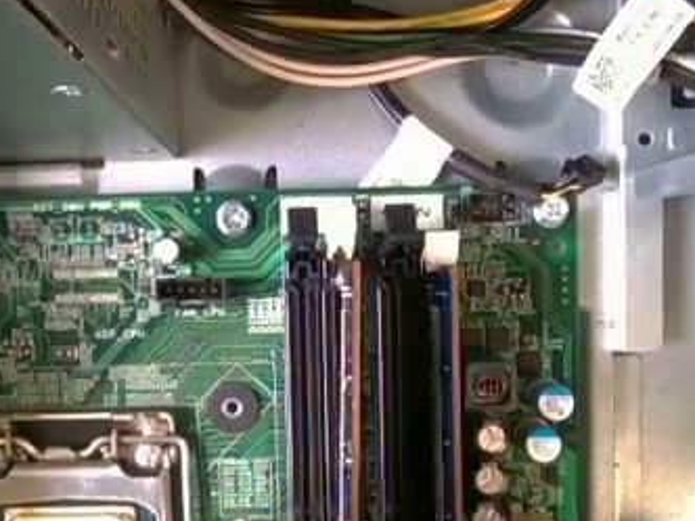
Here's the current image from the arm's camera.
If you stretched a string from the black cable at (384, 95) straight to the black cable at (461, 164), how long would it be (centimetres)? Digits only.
2.4
